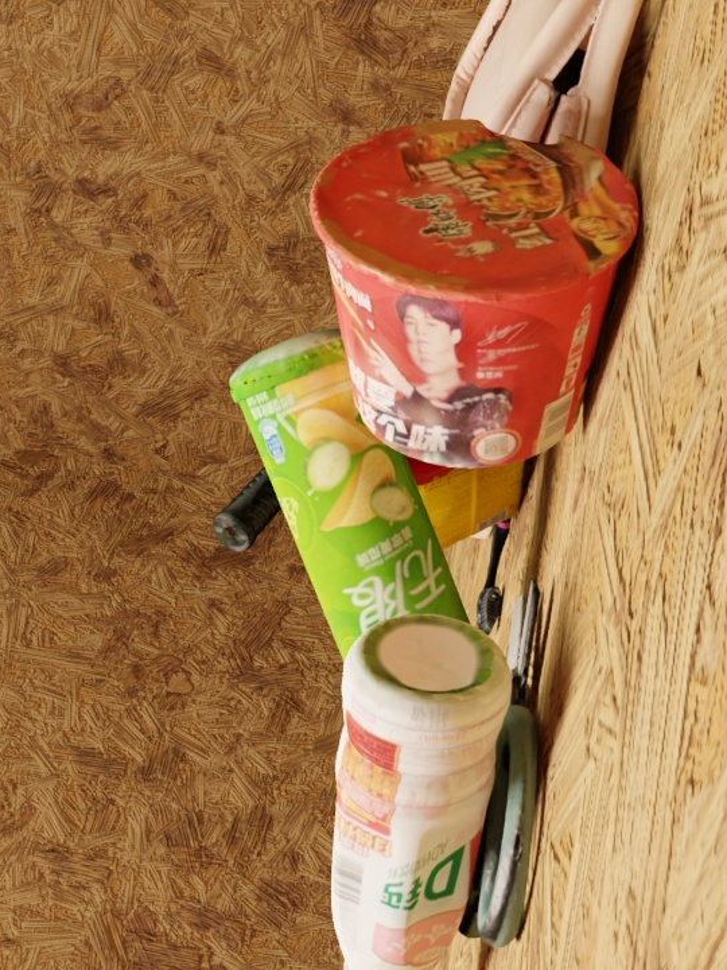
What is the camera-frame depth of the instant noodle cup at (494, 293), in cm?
54.7
